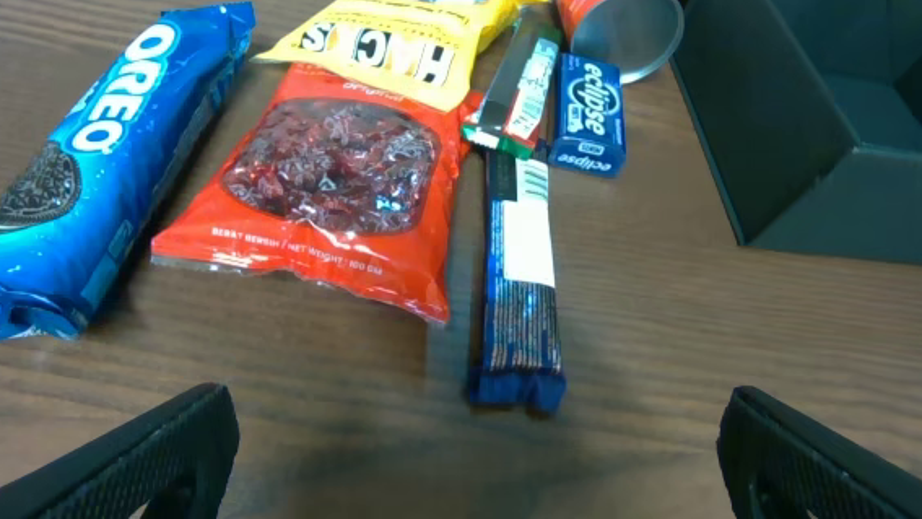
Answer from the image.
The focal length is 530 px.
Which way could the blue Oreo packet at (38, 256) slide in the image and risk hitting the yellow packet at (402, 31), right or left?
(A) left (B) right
(B)
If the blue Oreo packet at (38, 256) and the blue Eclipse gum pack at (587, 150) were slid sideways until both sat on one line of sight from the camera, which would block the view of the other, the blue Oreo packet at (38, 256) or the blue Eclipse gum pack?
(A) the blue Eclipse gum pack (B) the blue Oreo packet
(B)
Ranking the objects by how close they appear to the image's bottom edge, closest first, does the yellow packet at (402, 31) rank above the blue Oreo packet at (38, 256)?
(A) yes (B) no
(B)
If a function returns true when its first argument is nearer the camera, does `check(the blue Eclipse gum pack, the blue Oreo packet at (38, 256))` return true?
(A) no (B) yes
(A)
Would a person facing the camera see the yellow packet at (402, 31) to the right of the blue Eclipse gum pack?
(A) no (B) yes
(B)
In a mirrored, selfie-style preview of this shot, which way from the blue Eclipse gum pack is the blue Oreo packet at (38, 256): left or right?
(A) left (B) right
(B)
